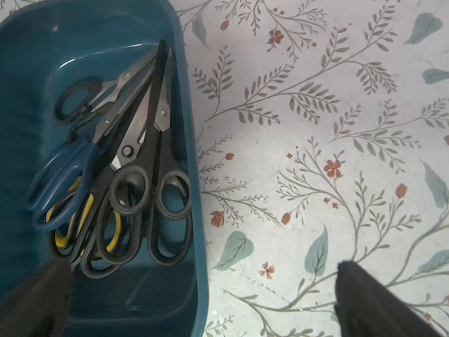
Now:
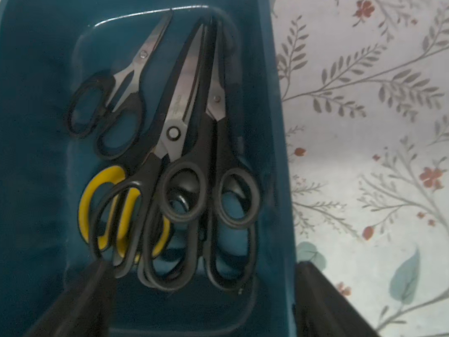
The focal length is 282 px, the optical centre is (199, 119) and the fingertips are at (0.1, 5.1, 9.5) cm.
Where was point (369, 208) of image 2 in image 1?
[285, 198]
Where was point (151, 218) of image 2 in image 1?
[102, 213]
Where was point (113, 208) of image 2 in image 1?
[74, 214]
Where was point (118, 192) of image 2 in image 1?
[79, 200]
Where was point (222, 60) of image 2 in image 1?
[170, 82]
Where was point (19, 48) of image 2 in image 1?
out of view
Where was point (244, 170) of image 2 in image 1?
[182, 172]
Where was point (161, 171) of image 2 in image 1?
[113, 176]
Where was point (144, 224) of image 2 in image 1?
[96, 220]
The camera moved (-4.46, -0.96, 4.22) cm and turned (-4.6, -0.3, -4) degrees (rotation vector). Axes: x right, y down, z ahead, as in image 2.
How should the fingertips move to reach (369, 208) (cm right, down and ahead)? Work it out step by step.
In image 1: (285, 198)
Lens distortion: small
Without the rotation = (285, 198) rotated by (4.6, 0.3, 4) degrees = (280, 180)
Parallax in x = 280 − 369 = -89 px
Pixels from centre = 280 − 199 = 81 px
Depth = (focal length × move right − pixels from centre × move ahead) ÷ parallax = (282 × (-4.46) − 81 × 4.22) ÷ (-89) = (-1257.72 − 341.82) ÷ (-89) = -1599.54 ÷ (-89) = 18.0 cm
Right of the camera ≈ 10.8 cm
Down from the camera ≈ 5.3 cm
From the fingertips = (right, down, depth) − fingertips = (10.8, 5.3, 18.0) − (0.1, 5.1, 9.5) = (10.7, 0.2, 8.5) cm
Would the fingertips close on that exact spot? no
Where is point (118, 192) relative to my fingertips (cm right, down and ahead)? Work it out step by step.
In image 1: (79, 200)
Lens distortion: small
Without the rotation = (79, 200) rotated by (4.6, 0.3, 4) degrees = (78, 168)
Parallax in x = 78 − 118 = -40 px
Pixels from centre = 78 − 199 = -121 px
Depth = (focal length × move right − pixels from centre × move ahead) ÷ parallax = (282 × (-4.46) − (-121) × 4.22) ÷ (-40) = (-1257.72 − (-510.62)) ÷ (-40) = -747.1 ÷ (-40) = 18.7 cm
Right of the camera ≈ -5.4 cm
Down from the camera ≈ 4.5 cm
From the fingertips = (right, down, depth) − fingertips = (-5.4, 4.5, 18.7) − (0.1, 5.1, 9.5) = (-5.5, -0.6, 9.2) cm
Would the fingertips close on that exact spot? no
